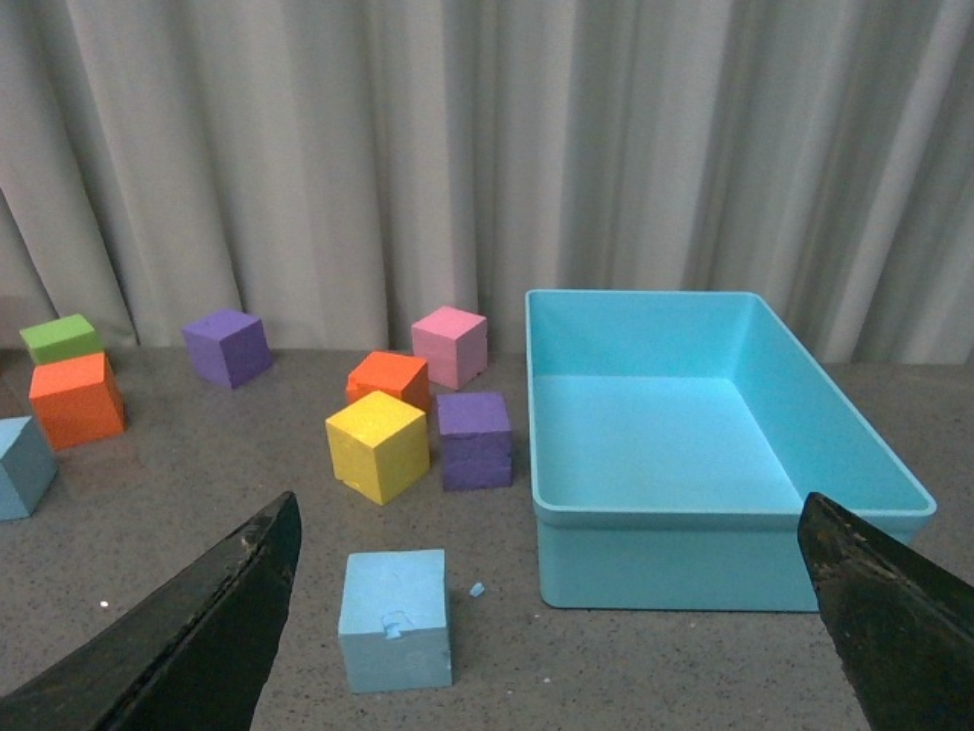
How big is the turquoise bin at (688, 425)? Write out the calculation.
True size: about 28.2 cm
Edge pixels: (531, 450), (891, 450)
Apparent size = 891 - 531 = 360 px
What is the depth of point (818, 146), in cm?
61.3
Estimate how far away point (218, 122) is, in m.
0.636
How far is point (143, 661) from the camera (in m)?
0.063
